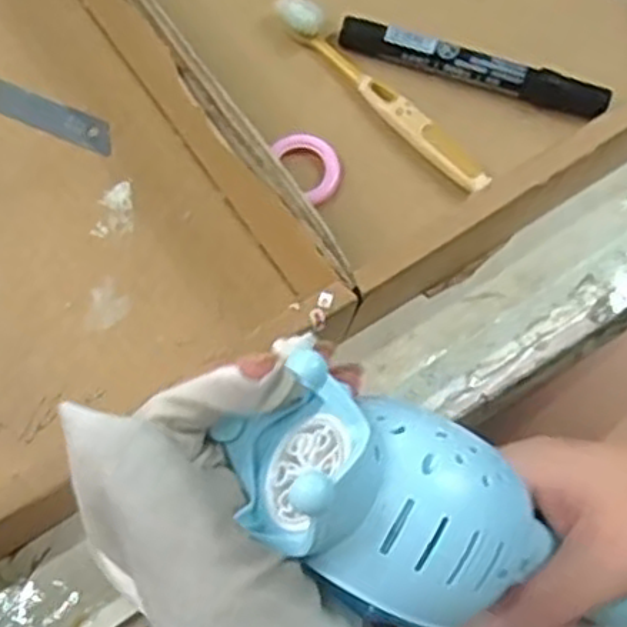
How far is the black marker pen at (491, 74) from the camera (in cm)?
40.8
